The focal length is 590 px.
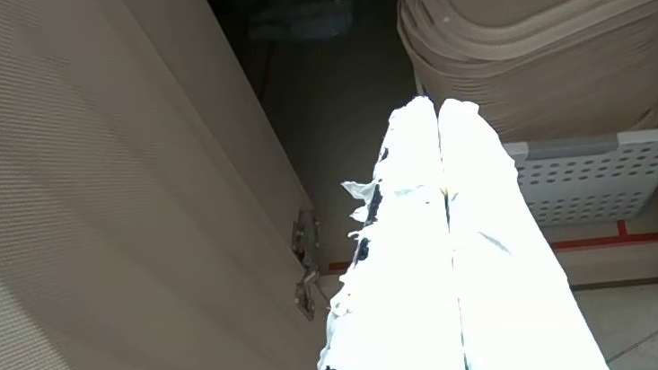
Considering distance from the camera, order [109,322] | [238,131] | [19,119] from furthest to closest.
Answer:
[238,131] → [109,322] → [19,119]

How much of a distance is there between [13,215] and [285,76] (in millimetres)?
664

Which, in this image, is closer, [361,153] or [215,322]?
[215,322]

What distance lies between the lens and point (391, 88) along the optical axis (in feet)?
2.685

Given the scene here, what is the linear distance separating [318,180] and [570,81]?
36.6cm

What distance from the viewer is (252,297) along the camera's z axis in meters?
0.472

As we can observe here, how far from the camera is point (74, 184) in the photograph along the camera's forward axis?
274 millimetres

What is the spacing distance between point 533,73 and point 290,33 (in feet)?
1.735

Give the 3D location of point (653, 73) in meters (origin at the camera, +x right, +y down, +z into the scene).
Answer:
(0.293, -0.101, 0.491)

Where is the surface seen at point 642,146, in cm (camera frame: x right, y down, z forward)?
(28.6, -3.5, 50.2)

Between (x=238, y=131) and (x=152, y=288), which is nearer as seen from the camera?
(x=152, y=288)

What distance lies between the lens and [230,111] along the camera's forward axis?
0.455 m

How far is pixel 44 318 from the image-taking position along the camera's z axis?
25.5 centimetres

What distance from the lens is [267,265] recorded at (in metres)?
0.508

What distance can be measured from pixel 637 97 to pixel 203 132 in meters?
0.390

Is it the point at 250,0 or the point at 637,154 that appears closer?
the point at 637,154

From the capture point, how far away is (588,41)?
447 mm

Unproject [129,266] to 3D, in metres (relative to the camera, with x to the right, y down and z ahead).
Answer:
(-0.101, 0.041, 0.312)

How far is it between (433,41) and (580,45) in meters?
0.121

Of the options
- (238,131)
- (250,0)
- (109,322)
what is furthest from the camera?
(250,0)

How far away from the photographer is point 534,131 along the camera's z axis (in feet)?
1.745

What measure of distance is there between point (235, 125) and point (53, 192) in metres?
0.215

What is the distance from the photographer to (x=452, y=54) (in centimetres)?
44.9
